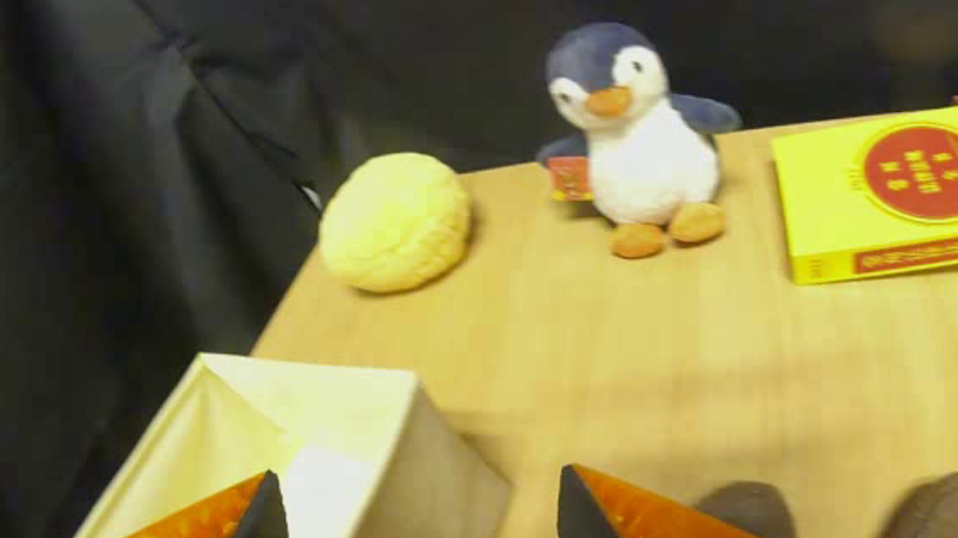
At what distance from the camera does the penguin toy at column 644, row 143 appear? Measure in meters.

0.443 m

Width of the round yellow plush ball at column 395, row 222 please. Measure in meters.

0.146 m

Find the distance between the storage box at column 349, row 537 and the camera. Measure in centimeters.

21.2 cm

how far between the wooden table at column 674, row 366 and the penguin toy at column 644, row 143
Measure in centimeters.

21.4 cm

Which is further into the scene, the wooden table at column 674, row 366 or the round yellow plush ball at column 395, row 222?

the round yellow plush ball

